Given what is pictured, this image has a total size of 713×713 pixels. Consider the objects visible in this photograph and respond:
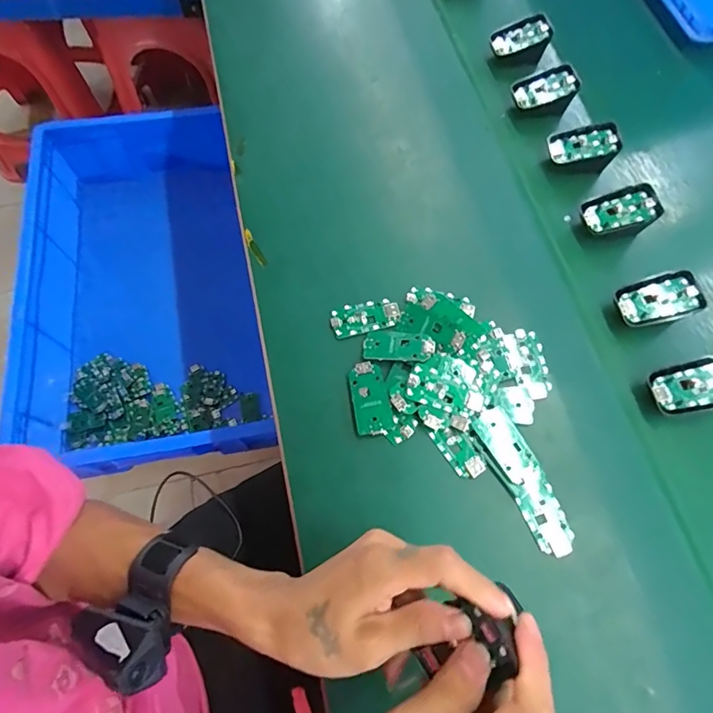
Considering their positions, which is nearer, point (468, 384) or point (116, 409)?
point (468, 384)

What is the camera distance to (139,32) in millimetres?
1055

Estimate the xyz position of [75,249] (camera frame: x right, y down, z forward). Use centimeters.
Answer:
(-54.1, -20.7, 89.6)

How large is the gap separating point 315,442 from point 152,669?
0.18 meters

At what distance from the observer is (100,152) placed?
89.9 centimetres

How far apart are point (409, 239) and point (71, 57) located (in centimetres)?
155.5

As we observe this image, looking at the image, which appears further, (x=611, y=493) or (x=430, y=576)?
(x=611, y=493)

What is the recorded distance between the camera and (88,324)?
887 millimetres

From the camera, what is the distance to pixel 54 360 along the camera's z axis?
79.8 cm

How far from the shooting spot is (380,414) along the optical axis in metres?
0.41

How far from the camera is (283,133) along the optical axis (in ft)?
1.73

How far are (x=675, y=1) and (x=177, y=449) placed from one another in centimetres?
89.0

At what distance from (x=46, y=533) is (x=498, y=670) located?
300mm

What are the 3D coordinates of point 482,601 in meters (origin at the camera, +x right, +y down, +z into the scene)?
(0.066, 0.128, 0.249)

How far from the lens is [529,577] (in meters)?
0.37

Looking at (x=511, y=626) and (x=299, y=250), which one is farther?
(x=299, y=250)

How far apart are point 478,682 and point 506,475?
168 mm

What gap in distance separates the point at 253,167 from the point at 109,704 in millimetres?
510

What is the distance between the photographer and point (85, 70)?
150.0 cm

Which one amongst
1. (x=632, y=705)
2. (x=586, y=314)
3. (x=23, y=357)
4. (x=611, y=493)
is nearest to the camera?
(x=632, y=705)

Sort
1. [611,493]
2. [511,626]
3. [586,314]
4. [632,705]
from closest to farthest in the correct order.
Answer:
1. [511,626]
2. [632,705]
3. [611,493]
4. [586,314]

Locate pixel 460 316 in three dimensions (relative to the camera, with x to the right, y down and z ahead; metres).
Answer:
(0.096, -0.037, 0.435)

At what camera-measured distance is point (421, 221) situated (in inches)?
19.08
